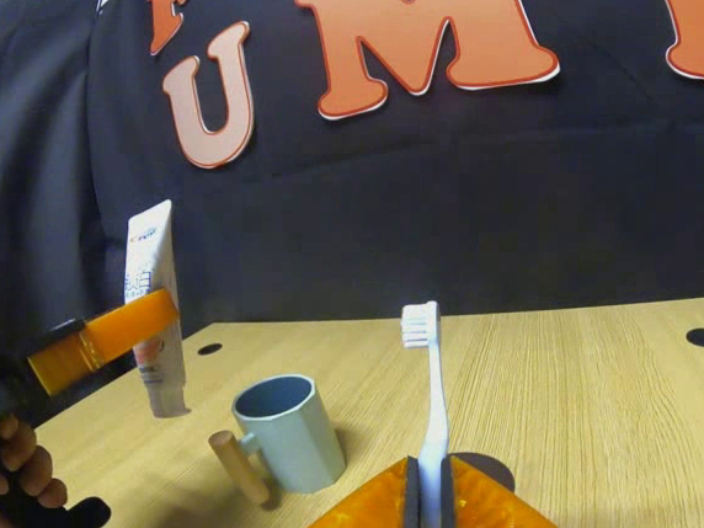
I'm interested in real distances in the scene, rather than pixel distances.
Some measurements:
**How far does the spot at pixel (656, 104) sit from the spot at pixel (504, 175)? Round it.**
25 cm

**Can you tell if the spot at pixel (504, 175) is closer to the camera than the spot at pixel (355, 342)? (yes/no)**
yes

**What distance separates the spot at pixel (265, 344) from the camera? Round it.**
70 cm

